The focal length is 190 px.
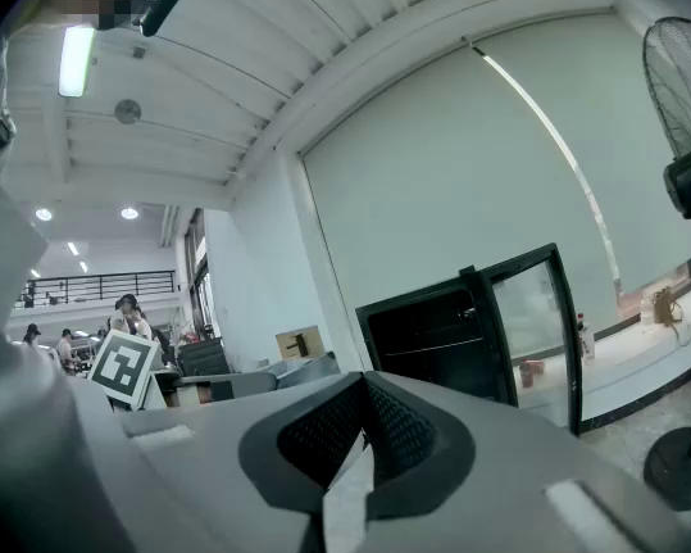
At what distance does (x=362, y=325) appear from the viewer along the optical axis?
59.0cm

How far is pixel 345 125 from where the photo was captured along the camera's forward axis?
1.352 m

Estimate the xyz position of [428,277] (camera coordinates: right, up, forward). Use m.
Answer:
(0.475, -0.006, 1.042)

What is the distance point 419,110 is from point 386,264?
3.453ft

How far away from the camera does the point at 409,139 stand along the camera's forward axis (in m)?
1.044

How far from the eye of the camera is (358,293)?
135.6cm

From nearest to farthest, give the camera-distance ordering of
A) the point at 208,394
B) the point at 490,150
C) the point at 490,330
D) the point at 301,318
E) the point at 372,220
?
1. the point at 208,394
2. the point at 490,330
3. the point at 490,150
4. the point at 372,220
5. the point at 301,318

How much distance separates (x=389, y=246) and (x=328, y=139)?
1.104 m

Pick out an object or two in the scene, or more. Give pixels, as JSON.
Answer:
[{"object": "fridge", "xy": [440, 335]}]

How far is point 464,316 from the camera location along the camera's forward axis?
1.447 ft

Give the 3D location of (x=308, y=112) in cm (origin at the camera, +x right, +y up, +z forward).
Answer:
(-33.2, 132.5, 130.5)

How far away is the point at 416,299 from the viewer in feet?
1.560

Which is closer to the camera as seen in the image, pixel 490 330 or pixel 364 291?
pixel 490 330

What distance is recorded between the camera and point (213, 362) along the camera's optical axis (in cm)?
179.6

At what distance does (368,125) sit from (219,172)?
5.728 feet

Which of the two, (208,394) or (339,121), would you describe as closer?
(208,394)

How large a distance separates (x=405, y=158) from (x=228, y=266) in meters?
2.290

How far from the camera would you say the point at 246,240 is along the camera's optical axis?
194.6cm
